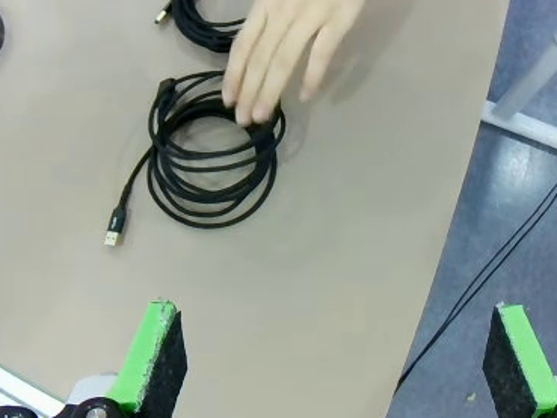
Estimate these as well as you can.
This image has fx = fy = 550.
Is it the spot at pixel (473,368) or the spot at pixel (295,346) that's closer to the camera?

the spot at pixel (295,346)

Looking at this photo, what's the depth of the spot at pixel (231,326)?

18.4 in

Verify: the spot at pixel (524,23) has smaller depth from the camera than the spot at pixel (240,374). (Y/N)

N

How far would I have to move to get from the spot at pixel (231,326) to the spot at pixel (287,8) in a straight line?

10.7 in

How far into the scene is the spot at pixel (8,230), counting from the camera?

19.3 in

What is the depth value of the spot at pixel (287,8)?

16.1 in

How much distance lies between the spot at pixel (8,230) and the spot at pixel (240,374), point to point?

10.4 in

